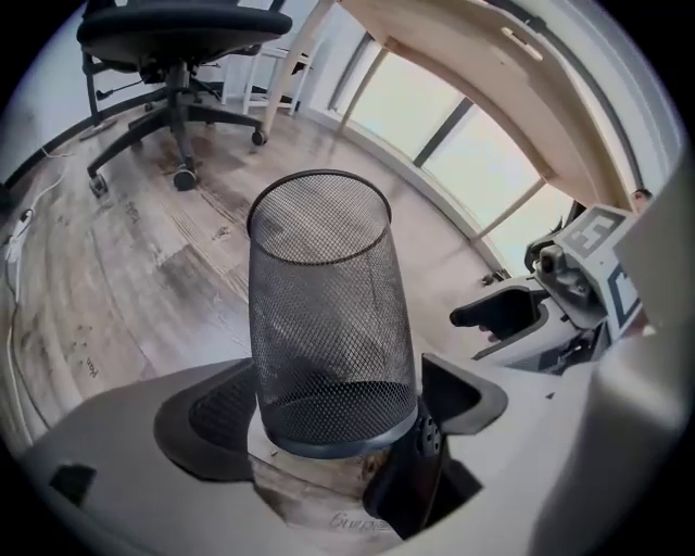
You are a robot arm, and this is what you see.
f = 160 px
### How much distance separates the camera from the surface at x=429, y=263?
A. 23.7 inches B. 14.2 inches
A

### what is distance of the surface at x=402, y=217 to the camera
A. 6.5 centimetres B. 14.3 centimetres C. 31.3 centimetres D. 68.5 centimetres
D

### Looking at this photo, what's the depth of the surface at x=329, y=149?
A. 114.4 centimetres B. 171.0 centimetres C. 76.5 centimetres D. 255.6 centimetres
C

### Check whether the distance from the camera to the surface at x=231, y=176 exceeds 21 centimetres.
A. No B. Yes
B

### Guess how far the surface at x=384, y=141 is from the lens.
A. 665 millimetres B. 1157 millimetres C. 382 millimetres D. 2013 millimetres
B

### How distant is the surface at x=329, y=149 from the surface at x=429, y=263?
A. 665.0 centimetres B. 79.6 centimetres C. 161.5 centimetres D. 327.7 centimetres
B

